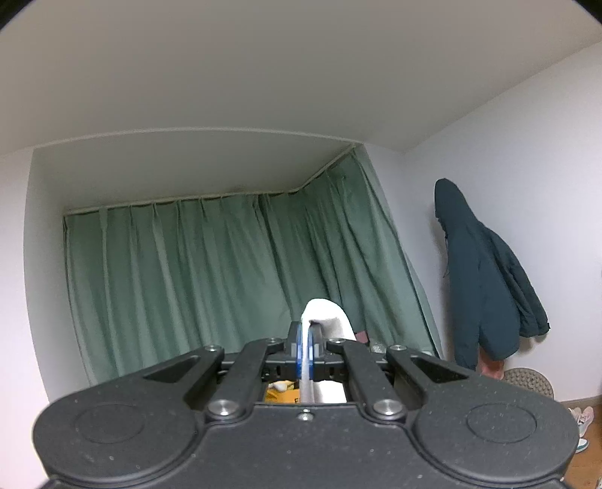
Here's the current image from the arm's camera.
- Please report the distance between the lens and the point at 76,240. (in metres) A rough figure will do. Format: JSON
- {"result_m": 1.09}
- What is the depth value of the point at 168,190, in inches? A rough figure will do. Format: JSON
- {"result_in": 53}
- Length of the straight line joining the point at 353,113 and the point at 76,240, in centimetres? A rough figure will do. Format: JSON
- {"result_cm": 152}
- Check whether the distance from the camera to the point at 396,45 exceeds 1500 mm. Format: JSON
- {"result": false}
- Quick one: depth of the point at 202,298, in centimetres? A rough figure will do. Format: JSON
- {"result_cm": 141}
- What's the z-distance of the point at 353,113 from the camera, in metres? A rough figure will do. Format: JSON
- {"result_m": 1.21}
